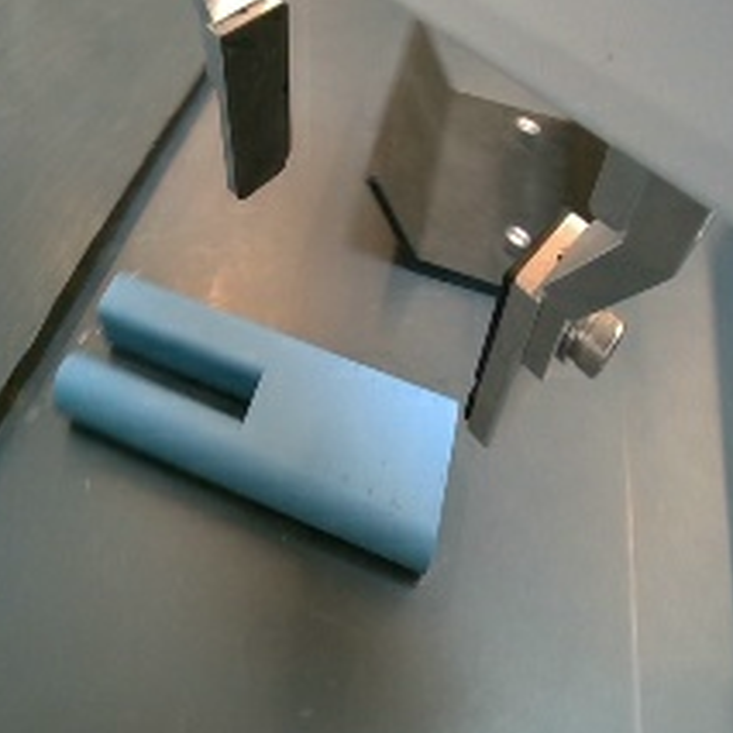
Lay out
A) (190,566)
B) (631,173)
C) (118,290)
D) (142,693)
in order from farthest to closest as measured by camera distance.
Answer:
1. (118,290)
2. (190,566)
3. (142,693)
4. (631,173)

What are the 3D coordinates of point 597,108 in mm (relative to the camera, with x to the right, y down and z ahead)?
(26, -22, 63)

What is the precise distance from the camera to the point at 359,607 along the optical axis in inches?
7.46

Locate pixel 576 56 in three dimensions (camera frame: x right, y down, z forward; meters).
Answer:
(0.023, -0.026, 0.062)

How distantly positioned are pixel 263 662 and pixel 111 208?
18.0 centimetres

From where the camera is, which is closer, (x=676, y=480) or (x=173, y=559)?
(x=173, y=559)

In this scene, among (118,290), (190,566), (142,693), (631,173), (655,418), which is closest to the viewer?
(631,173)

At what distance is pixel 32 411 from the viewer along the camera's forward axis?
0.695 feet

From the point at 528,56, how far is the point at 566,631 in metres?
0.170

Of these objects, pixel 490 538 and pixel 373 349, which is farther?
pixel 373 349

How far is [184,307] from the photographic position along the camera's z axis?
220 mm

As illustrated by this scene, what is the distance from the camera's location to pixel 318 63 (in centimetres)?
35.5

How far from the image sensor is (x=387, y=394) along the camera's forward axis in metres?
0.210

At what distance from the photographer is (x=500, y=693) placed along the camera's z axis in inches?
7.13

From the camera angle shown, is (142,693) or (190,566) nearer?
(142,693)

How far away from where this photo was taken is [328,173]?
30.2 centimetres

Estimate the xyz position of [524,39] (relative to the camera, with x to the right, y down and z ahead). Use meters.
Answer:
(0.018, -0.029, 0.065)

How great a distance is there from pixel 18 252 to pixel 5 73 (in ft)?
0.210

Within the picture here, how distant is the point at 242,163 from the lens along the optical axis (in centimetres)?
15.1

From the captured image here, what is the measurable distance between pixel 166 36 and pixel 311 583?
0.828ft

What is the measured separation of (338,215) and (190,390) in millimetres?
110

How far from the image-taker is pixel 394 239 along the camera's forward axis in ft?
0.924

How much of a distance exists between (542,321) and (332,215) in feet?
0.645
